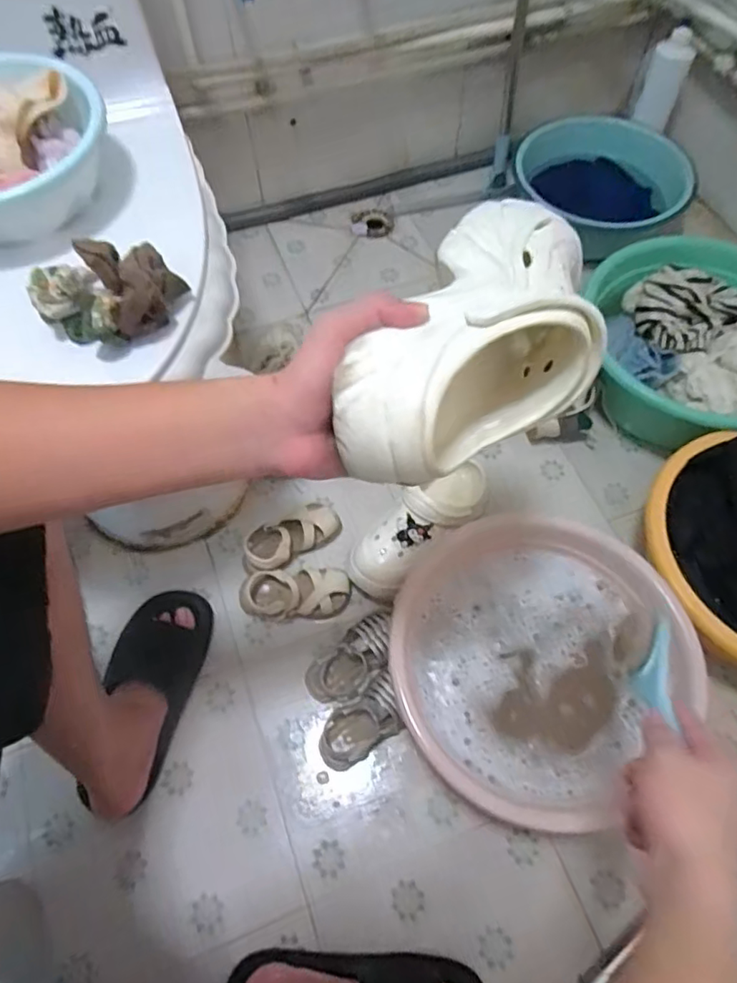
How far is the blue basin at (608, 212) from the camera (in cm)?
115.3
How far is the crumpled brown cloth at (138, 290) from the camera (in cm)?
51.1
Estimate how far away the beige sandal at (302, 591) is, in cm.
82.8
